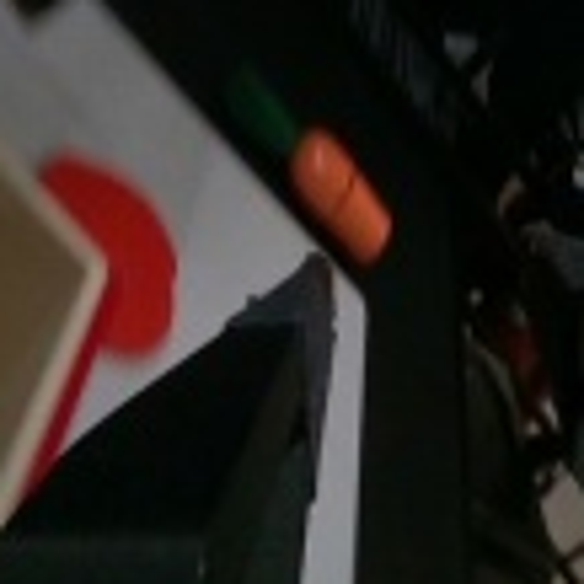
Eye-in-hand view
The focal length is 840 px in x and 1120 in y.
Pixel <174, 393> vs pixel <200, 517>: how much deeper into the scene is the first (meters)? Answer: Estimated 0.022 m.
Give me the depth of pixel <109, 554>. Answer in meters. Answer: Estimated at 0.077 m.
Pixel <292, 463> vs pixel <136, 420>: is the first one farther from the camera? Answer: Yes.
Give me the depth of pixel <206, 372>. Answer in meters. Answer: Looks like 0.105 m.
